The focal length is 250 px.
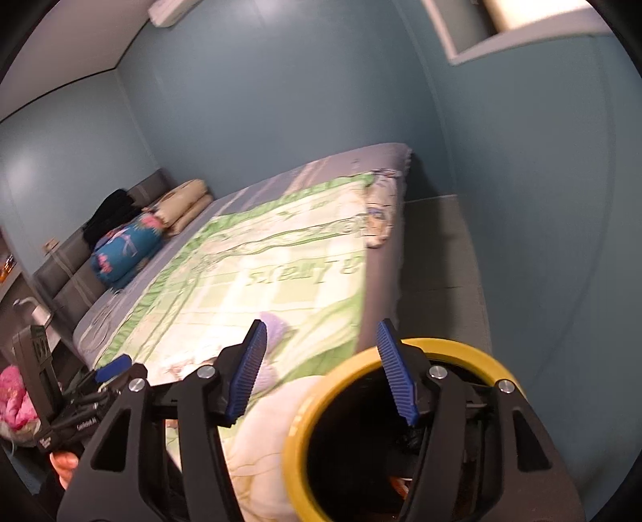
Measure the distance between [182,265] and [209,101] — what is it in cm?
146.6

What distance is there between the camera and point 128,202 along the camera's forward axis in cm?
147.0

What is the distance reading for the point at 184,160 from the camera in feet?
6.768

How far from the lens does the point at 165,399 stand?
63mm

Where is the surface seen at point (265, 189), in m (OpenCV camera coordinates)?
(-0.400, -0.490, 1.637)

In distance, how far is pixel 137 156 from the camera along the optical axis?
6.471 feet

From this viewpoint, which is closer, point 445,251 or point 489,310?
point 489,310

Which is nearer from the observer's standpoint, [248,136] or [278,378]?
[278,378]

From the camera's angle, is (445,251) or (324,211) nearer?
(324,211)

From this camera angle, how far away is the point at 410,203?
166.2cm

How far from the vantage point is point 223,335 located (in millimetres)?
555

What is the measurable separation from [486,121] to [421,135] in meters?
1.095

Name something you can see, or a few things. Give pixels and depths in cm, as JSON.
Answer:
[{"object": "blue floral pillow", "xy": [124, 249], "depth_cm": 131.8}]

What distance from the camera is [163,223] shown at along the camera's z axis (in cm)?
166.5

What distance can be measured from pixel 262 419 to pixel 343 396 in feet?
0.520

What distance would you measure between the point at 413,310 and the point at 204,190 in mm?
2077

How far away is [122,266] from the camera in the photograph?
1312 mm

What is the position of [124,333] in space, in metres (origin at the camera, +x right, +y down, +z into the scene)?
(-0.882, 0.326, 0.802)
